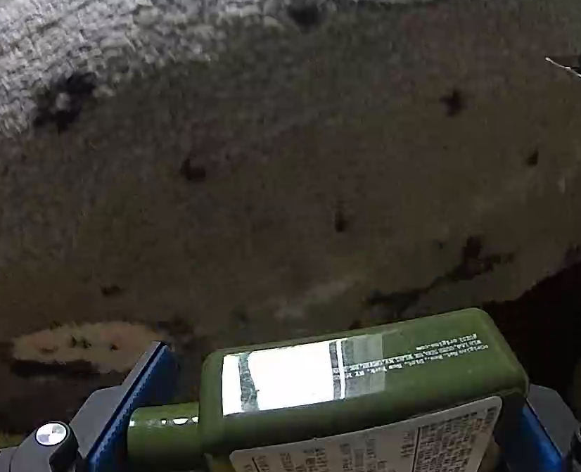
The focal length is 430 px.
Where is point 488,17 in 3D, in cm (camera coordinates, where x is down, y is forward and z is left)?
(-8.6, 14.2, -7.6)

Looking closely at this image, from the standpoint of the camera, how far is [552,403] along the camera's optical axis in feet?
0.247

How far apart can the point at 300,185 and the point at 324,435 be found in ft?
0.334

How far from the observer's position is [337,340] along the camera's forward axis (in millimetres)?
84

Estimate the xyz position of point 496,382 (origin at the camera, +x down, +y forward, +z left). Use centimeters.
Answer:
(2.8, 7.1, -3.8)

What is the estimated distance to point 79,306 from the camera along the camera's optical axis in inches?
6.63

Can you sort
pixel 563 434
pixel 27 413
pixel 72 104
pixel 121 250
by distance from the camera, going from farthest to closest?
pixel 27 413
pixel 121 250
pixel 72 104
pixel 563 434

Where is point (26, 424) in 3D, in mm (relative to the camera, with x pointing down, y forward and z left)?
(130, 239, 186)

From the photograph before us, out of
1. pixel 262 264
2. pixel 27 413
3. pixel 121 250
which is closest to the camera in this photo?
pixel 121 250

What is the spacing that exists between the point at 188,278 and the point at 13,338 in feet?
0.315

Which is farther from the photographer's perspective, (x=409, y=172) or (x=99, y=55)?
(x=409, y=172)

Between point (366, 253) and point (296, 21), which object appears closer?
point (296, 21)

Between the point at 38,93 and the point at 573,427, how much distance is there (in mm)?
192

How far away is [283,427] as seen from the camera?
0.233 feet

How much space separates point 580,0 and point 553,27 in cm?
2.9

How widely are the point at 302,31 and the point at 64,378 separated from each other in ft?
0.682

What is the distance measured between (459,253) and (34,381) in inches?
9.58

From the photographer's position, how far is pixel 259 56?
0.138m

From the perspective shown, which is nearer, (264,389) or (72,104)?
(264,389)

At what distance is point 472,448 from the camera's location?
3.08 inches

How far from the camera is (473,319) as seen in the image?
84 mm

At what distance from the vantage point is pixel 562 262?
0.864ft

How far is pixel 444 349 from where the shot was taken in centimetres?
7.8
